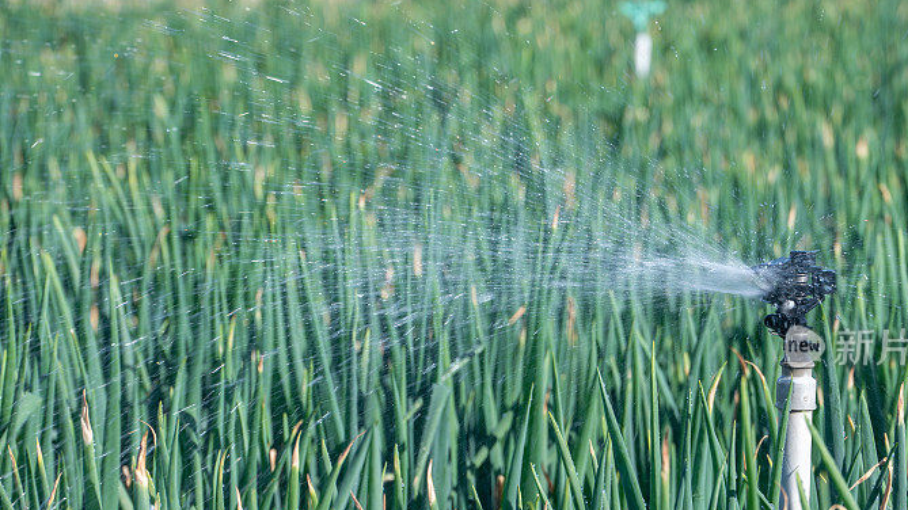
How wide is the sprinkler nozzle located at (794,289) from the gripper's point of view?
(A) 0.03 m
(B) 0.07 m
Answer: (B) 0.07 m
Camera-to-white riser pipe located at (796,452) range?
(A) 1.44 m
(B) 2.81 m
(C) 0.73 m
(D) 5.48 m
Answer: (A) 1.44 m
how far the white riser pipe located at (796,452) from the sprinkler nozzle located at (794,289)
(A) 0.09 m
(B) 0.15 m
(C) 0.24 m
Answer: (B) 0.15 m
